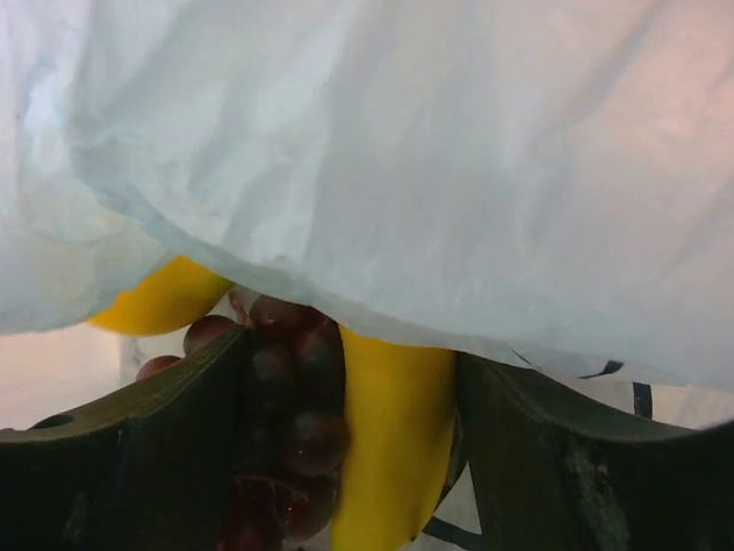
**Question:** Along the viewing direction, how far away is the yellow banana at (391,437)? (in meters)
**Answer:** 0.114 meters

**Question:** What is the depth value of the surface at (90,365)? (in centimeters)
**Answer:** 22.1 centimeters

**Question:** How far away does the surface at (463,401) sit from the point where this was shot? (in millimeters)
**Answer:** 95 millimeters

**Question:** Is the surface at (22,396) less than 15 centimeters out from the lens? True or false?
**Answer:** false

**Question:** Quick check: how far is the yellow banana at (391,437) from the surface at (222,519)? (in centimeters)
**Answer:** 4.2 centimeters

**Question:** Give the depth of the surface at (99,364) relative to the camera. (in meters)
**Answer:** 0.218 meters

